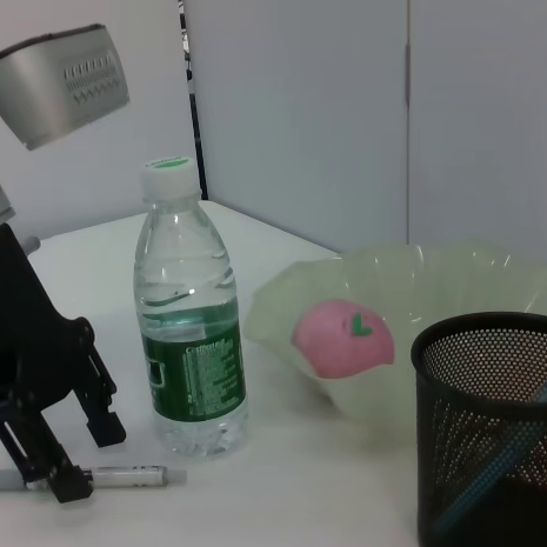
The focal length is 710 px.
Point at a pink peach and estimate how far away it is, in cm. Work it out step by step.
Position in the image: (344, 333)
Opposite edges: (299, 350), (385, 324)
Size in pixels = sqrt((385 - 299)**2 + (350 - 324)**2) = 90 px
Real size ~ 5.9 cm
Distance from the camera = focal length * real size / size in pixels = 710 * 5.9 / 90 = 46.5 cm
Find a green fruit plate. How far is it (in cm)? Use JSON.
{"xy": [485, 288], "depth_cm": 53.2}
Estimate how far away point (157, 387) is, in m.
0.423
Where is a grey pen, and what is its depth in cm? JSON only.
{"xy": [126, 477], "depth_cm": 41.8}
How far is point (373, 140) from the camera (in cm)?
63.9
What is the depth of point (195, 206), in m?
0.396
